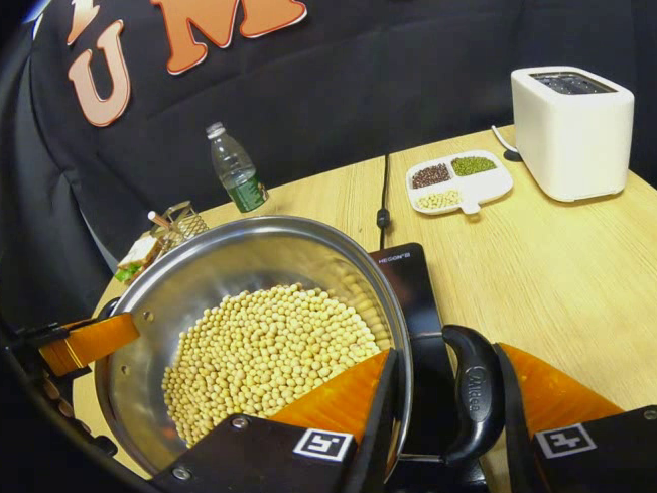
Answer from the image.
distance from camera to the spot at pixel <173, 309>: 29 cm
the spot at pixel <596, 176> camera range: 27 cm
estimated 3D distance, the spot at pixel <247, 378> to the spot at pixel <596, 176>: 43 cm
